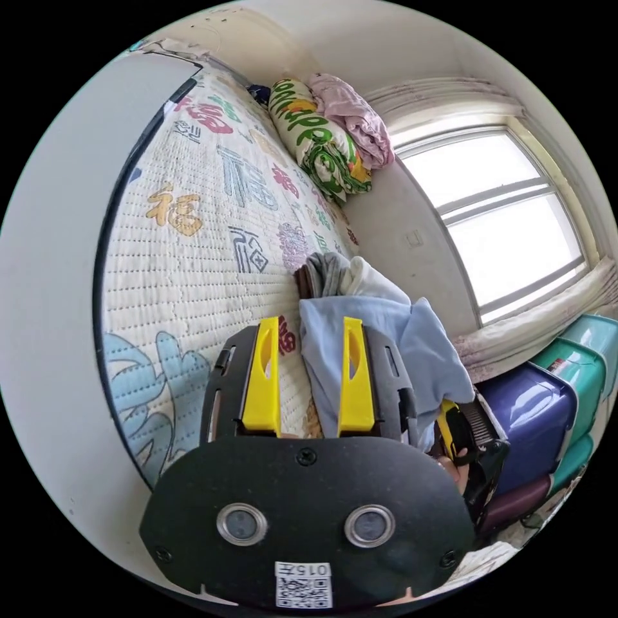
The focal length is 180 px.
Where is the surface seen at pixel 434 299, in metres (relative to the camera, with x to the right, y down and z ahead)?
(1.190, -0.149, 1.493)

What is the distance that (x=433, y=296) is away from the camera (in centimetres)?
149.6

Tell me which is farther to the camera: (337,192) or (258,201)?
(337,192)

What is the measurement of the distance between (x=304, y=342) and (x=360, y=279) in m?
0.194

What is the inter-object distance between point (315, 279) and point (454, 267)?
1.701 meters

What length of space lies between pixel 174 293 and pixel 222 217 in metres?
0.204

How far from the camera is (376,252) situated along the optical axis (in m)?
1.774

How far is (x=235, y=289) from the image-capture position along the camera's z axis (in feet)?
0.969

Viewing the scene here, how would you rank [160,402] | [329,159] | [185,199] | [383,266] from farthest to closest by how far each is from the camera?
[383,266] > [329,159] > [185,199] > [160,402]

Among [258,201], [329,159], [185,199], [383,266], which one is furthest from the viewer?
[383,266]

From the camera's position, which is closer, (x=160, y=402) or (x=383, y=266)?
(x=160, y=402)

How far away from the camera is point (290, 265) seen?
0.483 m

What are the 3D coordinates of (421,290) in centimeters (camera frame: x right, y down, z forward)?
(108.7, -23.2, 155.5)

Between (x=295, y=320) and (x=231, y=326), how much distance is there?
17.5 cm

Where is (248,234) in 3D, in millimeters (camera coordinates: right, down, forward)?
(-140, -181, 369)

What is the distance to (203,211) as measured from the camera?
273 mm

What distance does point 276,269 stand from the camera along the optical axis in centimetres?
42.1

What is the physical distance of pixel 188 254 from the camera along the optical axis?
0.228 meters

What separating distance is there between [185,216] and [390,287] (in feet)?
1.639

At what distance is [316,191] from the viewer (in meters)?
1.292

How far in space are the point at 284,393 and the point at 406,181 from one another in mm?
2266

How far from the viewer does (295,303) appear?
441 mm

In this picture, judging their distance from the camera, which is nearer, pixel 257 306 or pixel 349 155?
pixel 257 306
